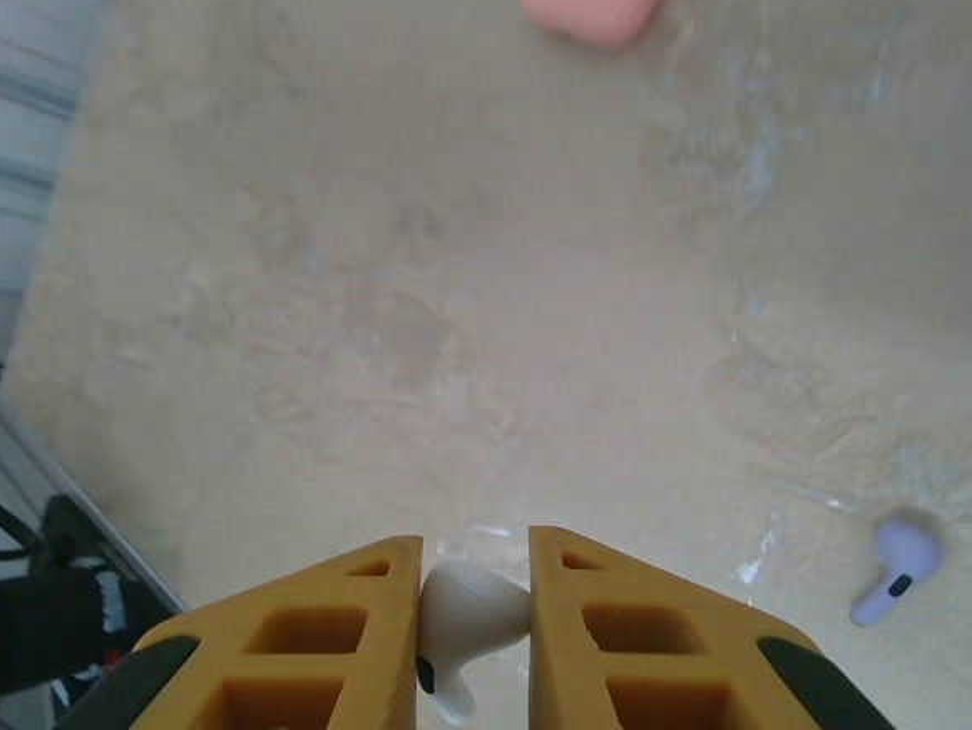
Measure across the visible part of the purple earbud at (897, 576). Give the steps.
Real size ≈ 2.6 cm
Opposite edges: (887, 611), (915, 523)
Apparent size = √((915 − 887)² + (611 − 523)²) = 92 px
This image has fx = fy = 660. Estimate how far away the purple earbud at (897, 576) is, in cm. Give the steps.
Depth = focal length × real size ÷ apparent size = 660 × 2.6 ÷ 92 = 18.7 cm
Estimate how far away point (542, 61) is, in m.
0.282
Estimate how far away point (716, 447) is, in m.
0.223
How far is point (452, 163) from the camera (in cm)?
30.4
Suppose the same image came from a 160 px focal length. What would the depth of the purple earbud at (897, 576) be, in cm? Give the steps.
Depth = focal length × real size ÷ apparent size = 160 × 2.6 ÷ 92 = 4.5 cm
